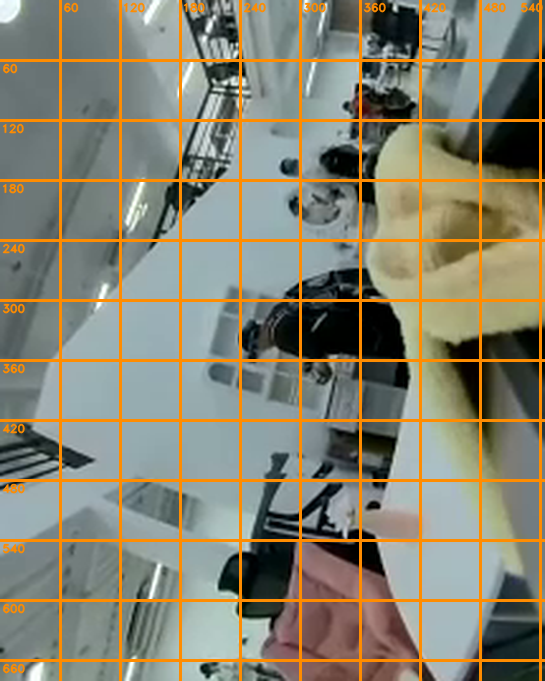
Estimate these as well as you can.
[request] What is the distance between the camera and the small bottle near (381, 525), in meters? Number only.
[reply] 0.76
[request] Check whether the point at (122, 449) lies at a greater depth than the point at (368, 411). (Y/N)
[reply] Y
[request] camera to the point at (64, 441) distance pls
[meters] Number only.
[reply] 3.96
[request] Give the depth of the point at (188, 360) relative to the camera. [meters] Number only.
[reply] 3.83
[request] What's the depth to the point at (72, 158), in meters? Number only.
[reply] 6.19
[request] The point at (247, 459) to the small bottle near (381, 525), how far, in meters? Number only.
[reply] 3.07
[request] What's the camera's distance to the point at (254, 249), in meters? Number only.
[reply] 3.96
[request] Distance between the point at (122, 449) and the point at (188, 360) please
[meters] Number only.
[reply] 1.15
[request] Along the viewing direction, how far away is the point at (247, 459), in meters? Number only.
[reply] 3.70
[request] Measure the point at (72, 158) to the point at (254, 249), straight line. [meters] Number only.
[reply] 4.92
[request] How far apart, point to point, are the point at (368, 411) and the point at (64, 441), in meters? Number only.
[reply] 3.13
